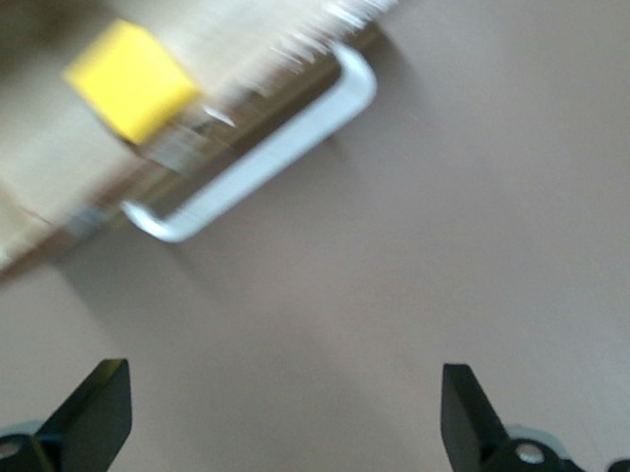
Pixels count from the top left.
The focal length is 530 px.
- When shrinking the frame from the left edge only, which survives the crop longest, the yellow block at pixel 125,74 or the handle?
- The handle.
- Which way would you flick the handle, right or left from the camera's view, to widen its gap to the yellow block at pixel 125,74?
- Right.
